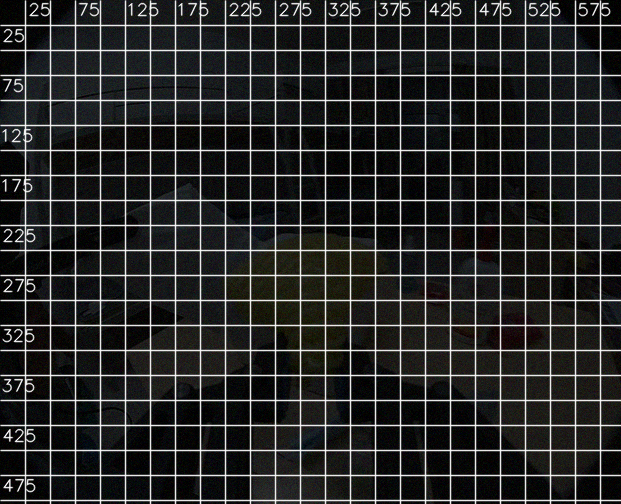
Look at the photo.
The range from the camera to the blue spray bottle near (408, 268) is four hundred ninety millimetres.
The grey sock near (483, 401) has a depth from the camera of one hundred ninety-six millimetres.
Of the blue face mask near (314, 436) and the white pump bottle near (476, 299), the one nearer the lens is the blue face mask.
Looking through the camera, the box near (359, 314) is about three hundred twenty-four millimetres away.
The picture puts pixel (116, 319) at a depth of one thousand millimetres.
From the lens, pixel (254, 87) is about two thousand four hundred sixty-eight millimetres away.
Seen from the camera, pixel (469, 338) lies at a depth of three hundred thirteen millimetres.
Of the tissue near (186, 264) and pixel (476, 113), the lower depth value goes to the tissue near (186, 264).
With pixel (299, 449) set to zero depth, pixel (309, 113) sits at three thousand two hundred sixteen millimetres.
